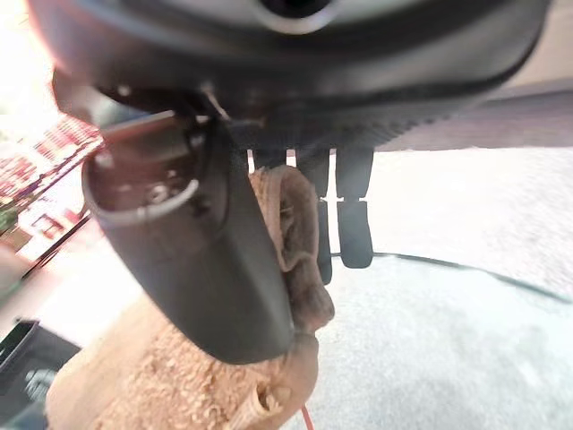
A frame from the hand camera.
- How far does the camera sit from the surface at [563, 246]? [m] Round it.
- 0.41 m.
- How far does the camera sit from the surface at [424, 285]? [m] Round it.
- 0.51 m.
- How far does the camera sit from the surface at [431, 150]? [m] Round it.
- 0.76 m.
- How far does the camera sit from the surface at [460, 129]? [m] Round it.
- 0.75 m.
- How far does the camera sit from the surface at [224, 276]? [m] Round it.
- 0.07 m.
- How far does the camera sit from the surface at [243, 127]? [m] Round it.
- 0.06 m.
